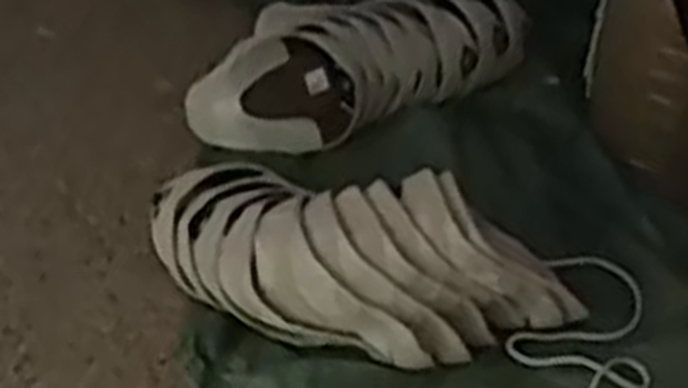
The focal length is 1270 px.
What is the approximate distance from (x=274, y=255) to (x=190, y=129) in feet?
1.455

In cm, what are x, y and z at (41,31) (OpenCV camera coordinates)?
(-46.2, -24.8, 193.8)

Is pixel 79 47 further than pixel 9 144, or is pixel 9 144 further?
pixel 79 47

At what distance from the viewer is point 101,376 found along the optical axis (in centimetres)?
127.3

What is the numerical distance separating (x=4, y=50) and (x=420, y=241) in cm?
89.7

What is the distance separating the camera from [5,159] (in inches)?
63.29

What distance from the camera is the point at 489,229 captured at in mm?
1283

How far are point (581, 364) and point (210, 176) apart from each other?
0.443 m

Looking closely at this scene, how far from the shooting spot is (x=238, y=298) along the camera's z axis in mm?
1294

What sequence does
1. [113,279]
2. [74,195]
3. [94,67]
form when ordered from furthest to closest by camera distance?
[94,67] > [74,195] > [113,279]

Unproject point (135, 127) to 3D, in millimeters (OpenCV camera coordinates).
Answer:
(-274, -87, 1668)

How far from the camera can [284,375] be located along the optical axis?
4.100 ft

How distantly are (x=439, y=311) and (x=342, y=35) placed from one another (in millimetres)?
513

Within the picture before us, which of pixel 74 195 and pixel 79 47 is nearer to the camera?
pixel 74 195

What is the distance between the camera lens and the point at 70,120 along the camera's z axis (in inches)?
67.08

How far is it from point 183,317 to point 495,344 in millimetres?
329

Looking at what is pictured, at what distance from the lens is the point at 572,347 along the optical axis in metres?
1.279

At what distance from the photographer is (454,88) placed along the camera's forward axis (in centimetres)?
172.1

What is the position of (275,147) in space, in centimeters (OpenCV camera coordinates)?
(-8.9, -6.0, 164.9)

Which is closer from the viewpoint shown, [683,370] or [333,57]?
[683,370]

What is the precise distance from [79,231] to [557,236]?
0.563m

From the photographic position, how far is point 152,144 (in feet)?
5.333

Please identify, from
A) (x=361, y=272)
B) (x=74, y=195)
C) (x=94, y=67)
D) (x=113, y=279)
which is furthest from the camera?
(x=94, y=67)
